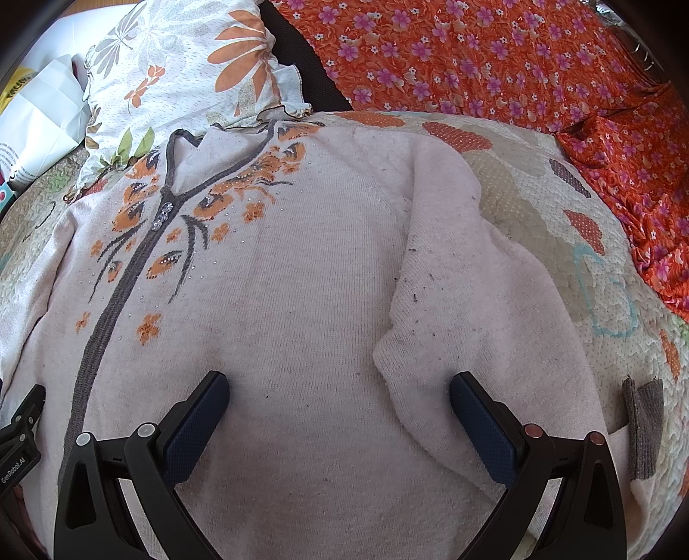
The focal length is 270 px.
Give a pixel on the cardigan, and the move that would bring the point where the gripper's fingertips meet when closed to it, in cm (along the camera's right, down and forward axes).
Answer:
(280, 302), offset (-3.1, -3.3, -0.3)

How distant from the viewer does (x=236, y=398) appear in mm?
100

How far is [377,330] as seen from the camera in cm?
11.9

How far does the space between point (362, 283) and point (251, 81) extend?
330 mm

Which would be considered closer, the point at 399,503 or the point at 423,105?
the point at 399,503

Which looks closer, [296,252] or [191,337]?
[191,337]

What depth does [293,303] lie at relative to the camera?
126mm

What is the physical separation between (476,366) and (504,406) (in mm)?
30

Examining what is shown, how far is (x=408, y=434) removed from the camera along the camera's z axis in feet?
0.303

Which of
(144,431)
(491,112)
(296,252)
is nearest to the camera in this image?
(144,431)

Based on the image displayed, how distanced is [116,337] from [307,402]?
12.0 centimetres

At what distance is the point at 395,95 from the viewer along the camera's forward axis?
0.334 m

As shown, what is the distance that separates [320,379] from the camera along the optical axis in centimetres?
10.6

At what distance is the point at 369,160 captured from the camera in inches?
7.79

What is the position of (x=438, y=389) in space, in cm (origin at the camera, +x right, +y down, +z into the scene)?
(3.9, 3.7, 9.5)

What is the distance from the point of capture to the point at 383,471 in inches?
3.31

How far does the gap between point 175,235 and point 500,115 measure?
51.5 centimetres

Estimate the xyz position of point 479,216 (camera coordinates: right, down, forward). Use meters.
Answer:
(0.085, -0.048, 0.140)
